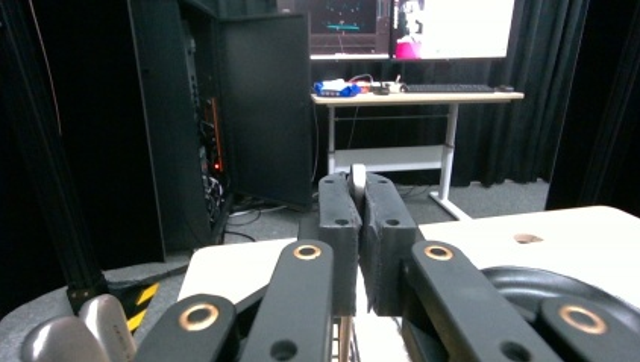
Is point <293, 109> set back farther from the camera than point <112, 261>? (yes/no)
yes
How far does point <250, 209> lie from the point of view of this shot in centimetres? Answer in a sentence.
Its depth is about 206 cm.
Give the depth of point <451, 234> relative to the camera. Report lengths in centimetres. Answer in a sentence.
I'd say 57 cm.
